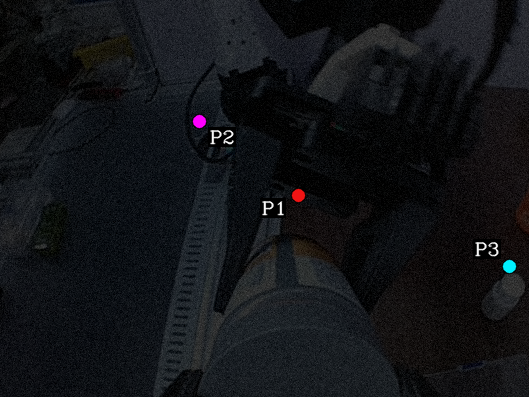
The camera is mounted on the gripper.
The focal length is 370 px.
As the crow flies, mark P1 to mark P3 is 35 centimetres.
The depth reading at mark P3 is 38 centimetres.
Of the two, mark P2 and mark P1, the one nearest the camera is mark P1.
